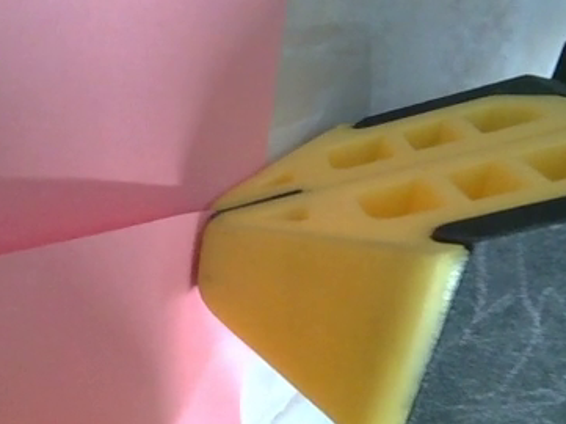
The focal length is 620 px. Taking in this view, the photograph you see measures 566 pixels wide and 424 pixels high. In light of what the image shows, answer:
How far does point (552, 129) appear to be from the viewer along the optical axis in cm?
10.1

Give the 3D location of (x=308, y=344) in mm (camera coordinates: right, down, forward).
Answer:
(4, 19, 88)

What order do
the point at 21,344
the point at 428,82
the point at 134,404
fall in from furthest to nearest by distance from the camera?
the point at 428,82 → the point at 134,404 → the point at 21,344

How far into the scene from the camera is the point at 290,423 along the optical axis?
145mm

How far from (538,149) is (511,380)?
3.4cm

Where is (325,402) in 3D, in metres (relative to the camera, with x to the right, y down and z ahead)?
(0.006, 0.028, 0.089)

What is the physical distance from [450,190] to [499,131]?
22 mm

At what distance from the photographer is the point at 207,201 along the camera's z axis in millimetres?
102

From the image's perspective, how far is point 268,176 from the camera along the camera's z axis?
106mm

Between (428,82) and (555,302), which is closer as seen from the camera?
(555,302)

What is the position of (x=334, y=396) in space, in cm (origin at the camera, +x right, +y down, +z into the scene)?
(0.7, 2.6, 8.7)

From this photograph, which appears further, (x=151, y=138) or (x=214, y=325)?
(x=214, y=325)

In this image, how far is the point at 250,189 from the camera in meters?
0.104

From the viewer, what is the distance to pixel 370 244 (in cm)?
7.9

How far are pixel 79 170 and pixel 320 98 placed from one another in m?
0.054

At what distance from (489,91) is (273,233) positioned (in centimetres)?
5.6

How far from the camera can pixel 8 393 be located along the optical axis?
0.260ft

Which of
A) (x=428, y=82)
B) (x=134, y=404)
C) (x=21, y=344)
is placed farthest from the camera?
(x=428, y=82)

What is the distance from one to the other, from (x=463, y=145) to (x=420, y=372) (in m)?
0.039

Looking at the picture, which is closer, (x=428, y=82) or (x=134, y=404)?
(x=134, y=404)

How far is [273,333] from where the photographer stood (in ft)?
0.303

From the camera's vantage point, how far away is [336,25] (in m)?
0.117
